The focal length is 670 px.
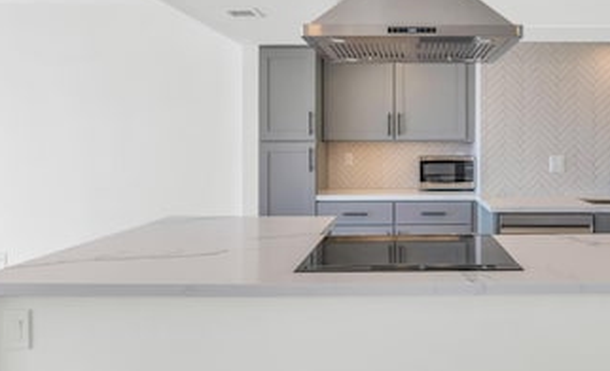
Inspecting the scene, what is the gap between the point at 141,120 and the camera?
558 centimetres

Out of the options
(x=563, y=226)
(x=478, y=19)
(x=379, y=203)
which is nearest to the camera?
(x=478, y=19)

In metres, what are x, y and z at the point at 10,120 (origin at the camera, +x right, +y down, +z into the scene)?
(-2.32, -0.52, 5.73)

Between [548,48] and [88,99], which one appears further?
[88,99]

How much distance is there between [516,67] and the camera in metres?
4.80

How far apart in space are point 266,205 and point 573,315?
3376mm

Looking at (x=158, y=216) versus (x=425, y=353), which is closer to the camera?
(x=425, y=353)

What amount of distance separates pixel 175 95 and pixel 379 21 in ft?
11.0

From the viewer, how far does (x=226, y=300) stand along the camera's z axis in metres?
1.99

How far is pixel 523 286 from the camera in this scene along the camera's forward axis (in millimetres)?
1794

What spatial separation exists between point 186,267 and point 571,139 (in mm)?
3618

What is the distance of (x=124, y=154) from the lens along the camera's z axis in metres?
5.61

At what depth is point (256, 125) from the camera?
506cm

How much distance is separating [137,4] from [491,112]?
9.50ft

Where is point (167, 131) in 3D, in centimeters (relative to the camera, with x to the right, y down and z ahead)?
(-107, -43, 555)

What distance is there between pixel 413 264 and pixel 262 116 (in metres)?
3.02

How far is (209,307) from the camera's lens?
6.56 feet

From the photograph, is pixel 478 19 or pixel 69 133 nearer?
pixel 478 19

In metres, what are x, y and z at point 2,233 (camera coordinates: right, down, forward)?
(-2.40, 0.39, 5.77)

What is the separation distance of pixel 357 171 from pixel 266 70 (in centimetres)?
109

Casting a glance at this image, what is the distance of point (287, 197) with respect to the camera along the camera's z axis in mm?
5007

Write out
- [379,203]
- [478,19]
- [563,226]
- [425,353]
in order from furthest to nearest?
[379,203] > [563,226] > [478,19] > [425,353]

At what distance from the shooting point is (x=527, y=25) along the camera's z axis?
4380 millimetres
